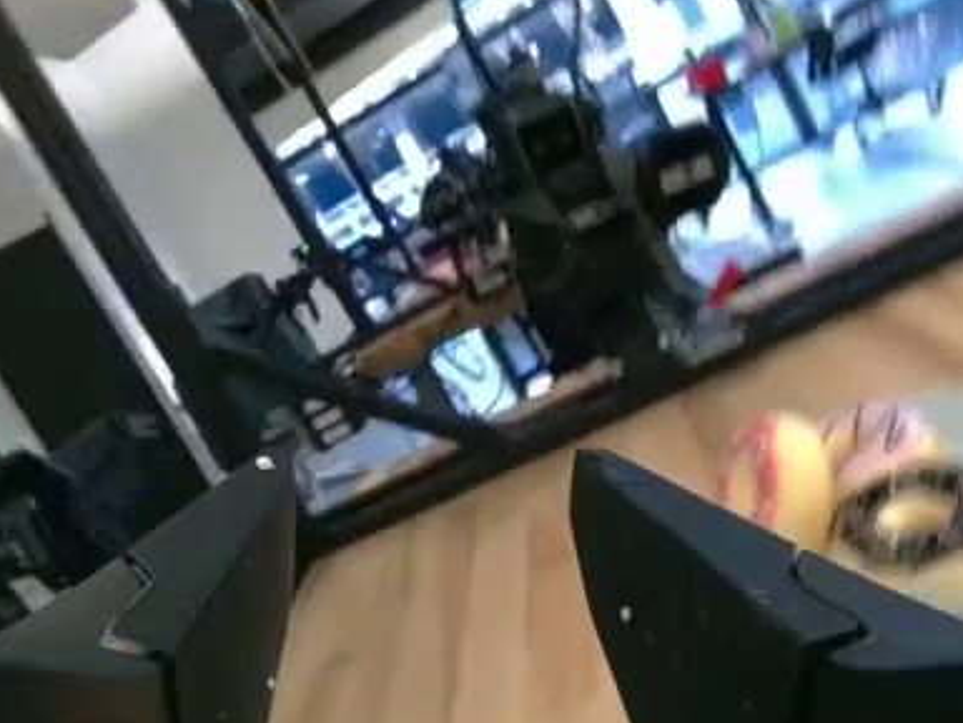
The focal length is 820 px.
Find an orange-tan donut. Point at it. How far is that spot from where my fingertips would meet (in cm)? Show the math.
Where the fingertips would meet: pixel (451, 492), depth ≈ 10.9 cm
Orange-tan donut: pixel (773, 483), depth ≈ 38.5 cm
Forward = object depth − fingertip depth = 38.5 − 10.9 = 27.6 cm
Right of the fingertips ≈ 18.0 cm
Down from the fingertips ≈ 4.3 cm
Straight-line distance = √(forward² + right² + down²) = √(27.6² + 18.0² + 4.3²) = 33.2 cm
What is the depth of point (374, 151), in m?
4.394
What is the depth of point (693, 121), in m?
0.512
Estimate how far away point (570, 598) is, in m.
0.496
